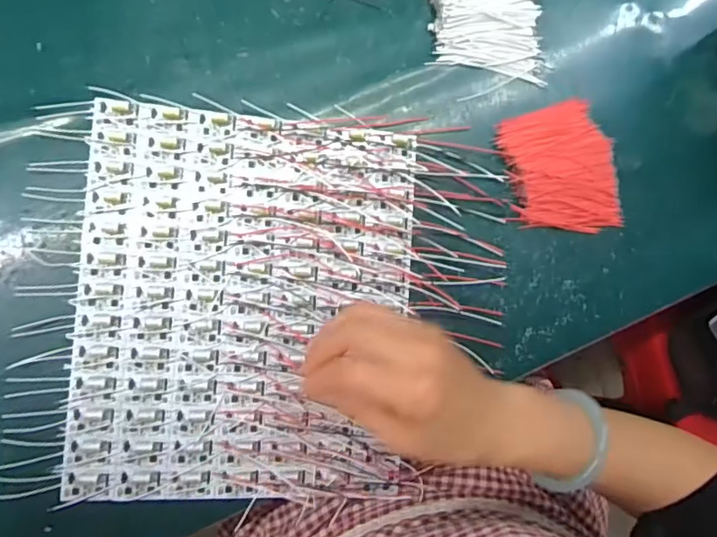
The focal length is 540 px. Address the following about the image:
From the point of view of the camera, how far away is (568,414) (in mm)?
346

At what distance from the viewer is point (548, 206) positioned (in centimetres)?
44.7

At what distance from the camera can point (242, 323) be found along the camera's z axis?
421mm

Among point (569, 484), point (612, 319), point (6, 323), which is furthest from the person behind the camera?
point (612, 319)

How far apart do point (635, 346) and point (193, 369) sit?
0.636m

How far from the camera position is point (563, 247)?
45.8cm

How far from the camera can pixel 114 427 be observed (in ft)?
1.343

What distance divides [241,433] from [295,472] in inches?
2.04

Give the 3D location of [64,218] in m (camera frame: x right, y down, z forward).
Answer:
(-0.213, -0.037, 0.411)

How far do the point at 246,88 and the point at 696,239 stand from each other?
0.415 m

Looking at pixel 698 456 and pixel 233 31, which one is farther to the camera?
pixel 233 31

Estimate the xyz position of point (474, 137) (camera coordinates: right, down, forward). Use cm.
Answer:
(9.9, -11.2, 45.5)

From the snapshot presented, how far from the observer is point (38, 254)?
40.8 centimetres

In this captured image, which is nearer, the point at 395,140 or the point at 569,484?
the point at 569,484

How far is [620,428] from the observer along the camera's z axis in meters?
0.394

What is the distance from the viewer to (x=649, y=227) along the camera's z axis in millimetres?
467

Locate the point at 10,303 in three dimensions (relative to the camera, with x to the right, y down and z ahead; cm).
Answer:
(-24.9, 2.5, 40.9)

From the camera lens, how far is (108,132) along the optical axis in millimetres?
416

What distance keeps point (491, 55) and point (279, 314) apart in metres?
0.278

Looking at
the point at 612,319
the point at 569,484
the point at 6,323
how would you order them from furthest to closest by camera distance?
1. the point at 612,319
2. the point at 6,323
3. the point at 569,484

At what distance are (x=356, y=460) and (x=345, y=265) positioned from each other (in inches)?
6.03

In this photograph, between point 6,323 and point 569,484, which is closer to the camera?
point 569,484

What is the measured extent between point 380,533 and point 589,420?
0.677 feet
